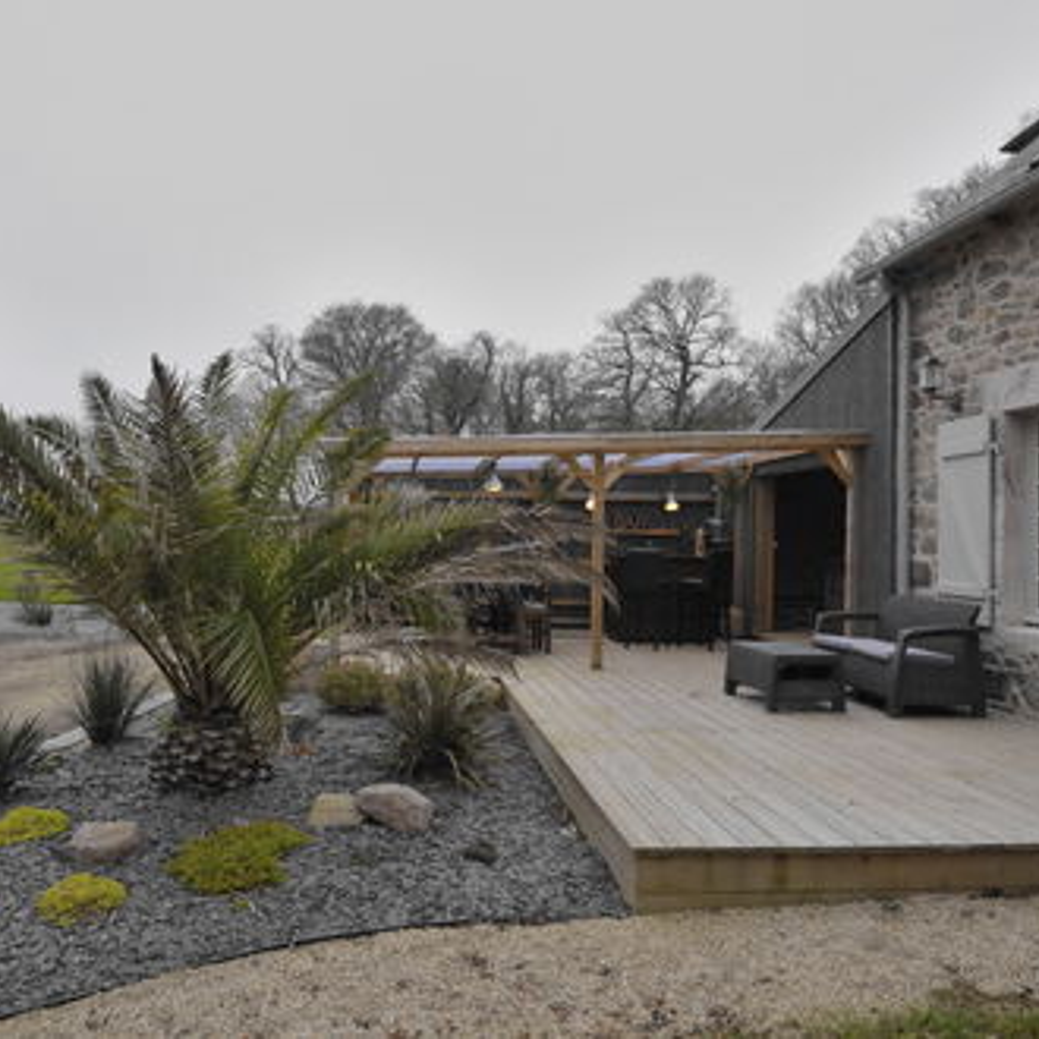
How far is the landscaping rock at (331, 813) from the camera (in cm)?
352.3
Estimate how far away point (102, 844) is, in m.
3.123
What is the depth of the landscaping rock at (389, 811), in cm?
345.3
